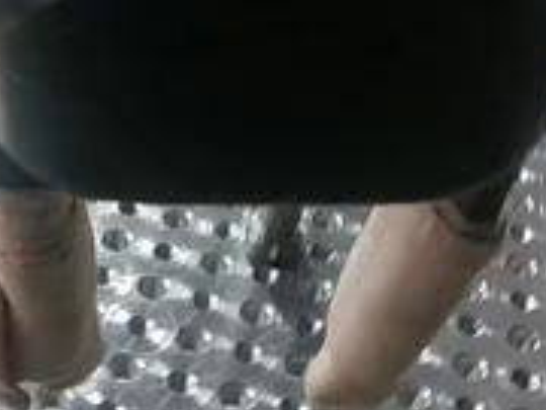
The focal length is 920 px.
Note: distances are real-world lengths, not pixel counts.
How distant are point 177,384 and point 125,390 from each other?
1.3 cm

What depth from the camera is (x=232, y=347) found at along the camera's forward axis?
23.3 cm

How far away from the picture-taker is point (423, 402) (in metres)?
0.23

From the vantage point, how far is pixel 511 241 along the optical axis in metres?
0.28

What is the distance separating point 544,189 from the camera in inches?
12.01

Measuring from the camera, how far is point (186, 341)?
0.769 ft

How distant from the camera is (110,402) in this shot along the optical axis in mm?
214

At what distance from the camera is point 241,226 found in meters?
0.27

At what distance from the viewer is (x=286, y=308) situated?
247mm

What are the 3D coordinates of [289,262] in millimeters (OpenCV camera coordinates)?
(5, 16, 260)

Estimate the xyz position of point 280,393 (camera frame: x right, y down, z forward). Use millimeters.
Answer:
(2, 46, 225)

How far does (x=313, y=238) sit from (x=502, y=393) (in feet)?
0.22

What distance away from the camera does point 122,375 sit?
0.23 m

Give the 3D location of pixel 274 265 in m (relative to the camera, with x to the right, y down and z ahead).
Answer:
(0.000, 0.017, 0.258)
